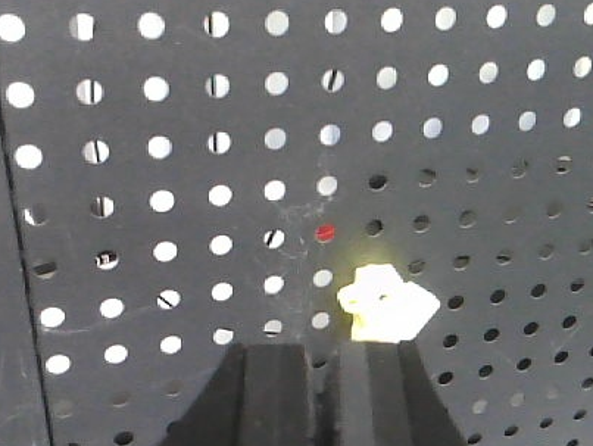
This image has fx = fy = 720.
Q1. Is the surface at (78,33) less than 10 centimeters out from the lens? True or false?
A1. false

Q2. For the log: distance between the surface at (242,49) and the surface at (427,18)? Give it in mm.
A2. 53 millimeters

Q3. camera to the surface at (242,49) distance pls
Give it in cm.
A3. 19.2 centimeters

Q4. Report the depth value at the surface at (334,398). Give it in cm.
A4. 9.6 centimeters

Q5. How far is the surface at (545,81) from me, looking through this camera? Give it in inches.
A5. 8.7 inches

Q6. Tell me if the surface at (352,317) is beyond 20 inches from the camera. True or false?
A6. false

